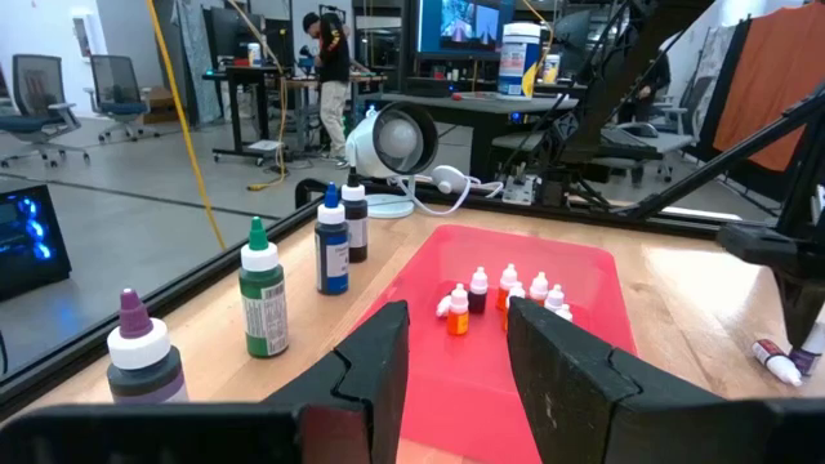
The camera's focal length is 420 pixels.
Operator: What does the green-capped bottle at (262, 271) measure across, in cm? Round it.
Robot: About 3 centimeters.
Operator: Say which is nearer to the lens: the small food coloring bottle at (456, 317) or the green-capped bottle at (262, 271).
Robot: Pretty sure it's the green-capped bottle.
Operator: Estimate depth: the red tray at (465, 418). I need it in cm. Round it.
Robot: That's 26 centimeters.
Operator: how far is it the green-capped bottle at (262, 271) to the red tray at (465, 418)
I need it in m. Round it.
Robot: Somewhere around 0.18 meters.
